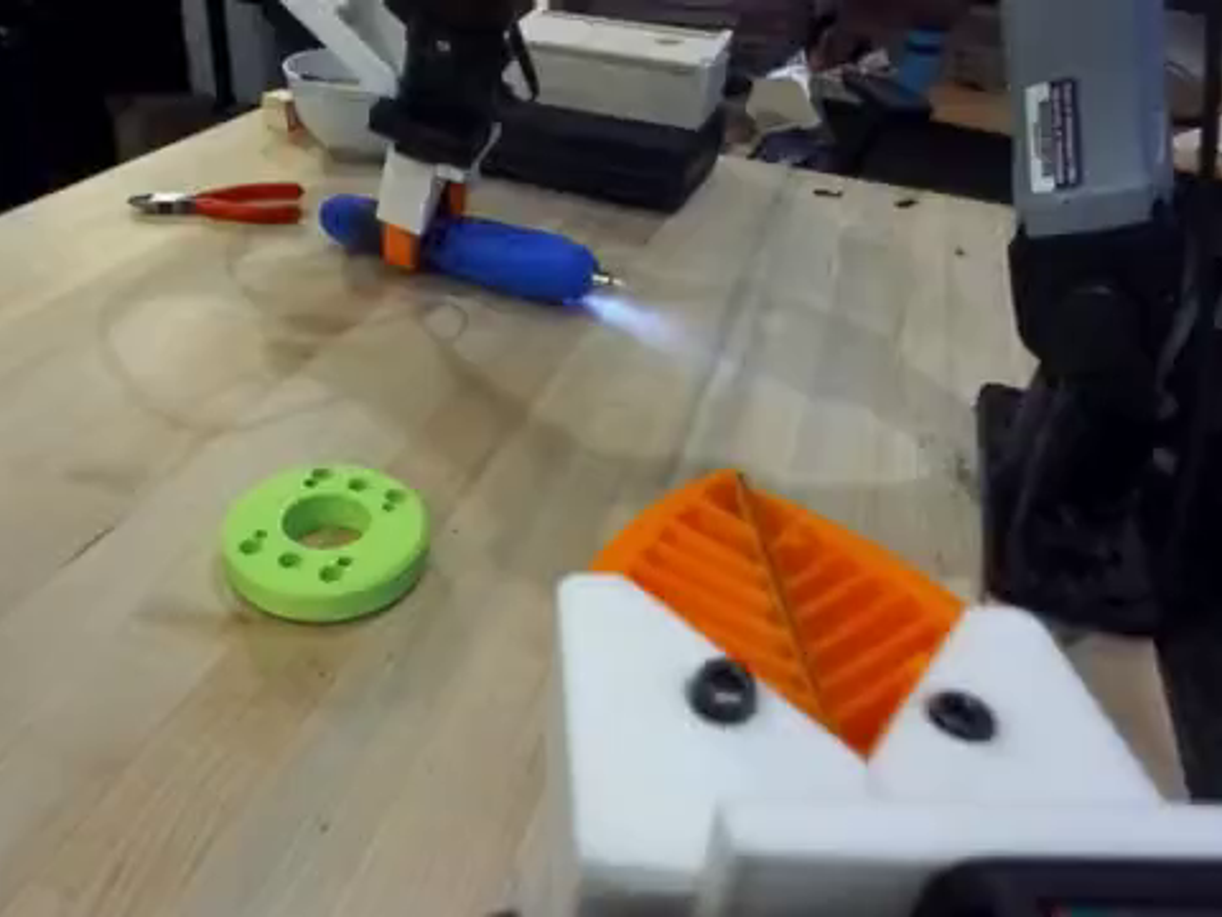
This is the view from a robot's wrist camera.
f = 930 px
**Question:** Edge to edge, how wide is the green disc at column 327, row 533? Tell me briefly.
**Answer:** 8.5 centimetres

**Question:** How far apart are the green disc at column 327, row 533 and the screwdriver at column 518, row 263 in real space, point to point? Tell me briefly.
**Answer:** Estimated: 27.7 centimetres.

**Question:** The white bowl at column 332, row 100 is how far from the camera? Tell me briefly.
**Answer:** The depth is 79.6 centimetres.

